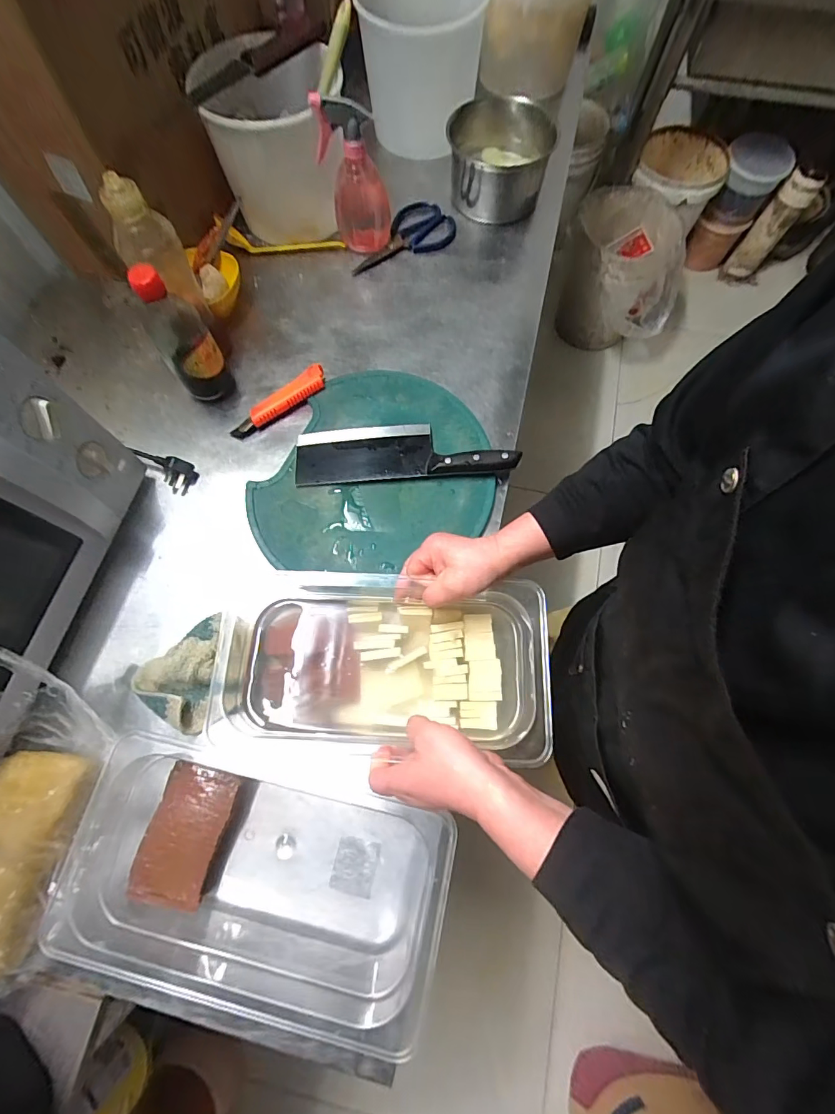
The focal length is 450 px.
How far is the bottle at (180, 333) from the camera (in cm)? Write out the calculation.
Opposite edges: (135, 264), (225, 399)
True size ≈ 21.0 cm
Apparent size = sqrt((225 - 135)^2 + (399 - 264)^2) = 162 px
Depth = focal length * true size / apparent size = 450 * 21.0 / 162 = 58.3 cm
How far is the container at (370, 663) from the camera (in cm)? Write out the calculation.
Opposite edges: (220, 639), (548, 676)
True size ≈ 34.4 cm
Apparent size = sqrt((548 - 220)^2 + (676 - 639)^2) = 330 px
Depth = focal length * true size / apparent size = 450 * 34.4 / 330 = 46.9 cm
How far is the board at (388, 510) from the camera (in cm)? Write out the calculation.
Opposite edges: (246, 484), (498, 484)
True size ≈ 34.1 cm
Apparent size = 498 - 246 = 252 px
Depth = focal length * true size / apparent size = 450 * 34.1 / 252 = 60.9 cm
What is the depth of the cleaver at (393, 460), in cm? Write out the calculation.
Opposite edges: (295, 464), (521, 454)
True size ≈ 30.4 cm
Apparent size = sqrt((521 - 295)^2 + (464 - 454)^2) = 226 px
Depth = focal length * true size / apparent size = 450 * 30.4 / 226 = 60.5 cm
